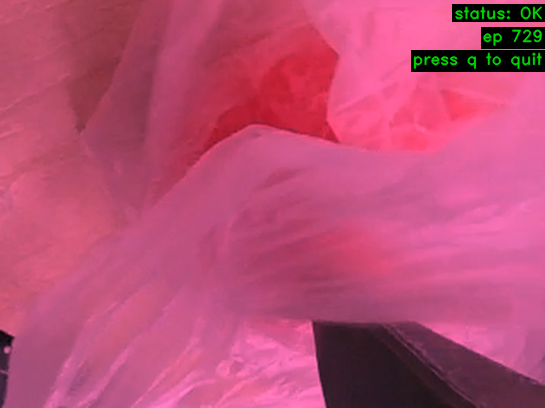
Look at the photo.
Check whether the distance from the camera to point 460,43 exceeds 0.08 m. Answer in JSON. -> {"answer": true}
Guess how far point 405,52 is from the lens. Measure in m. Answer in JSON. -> {"answer_m": 0.171}
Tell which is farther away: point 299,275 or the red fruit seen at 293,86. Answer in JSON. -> {"answer": "red fruit seen at 293,86"}
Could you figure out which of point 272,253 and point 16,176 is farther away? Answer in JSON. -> {"answer": "point 16,176"}
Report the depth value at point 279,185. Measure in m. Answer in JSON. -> {"answer_m": 0.142}
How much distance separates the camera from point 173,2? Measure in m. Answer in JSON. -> {"answer_m": 0.170}
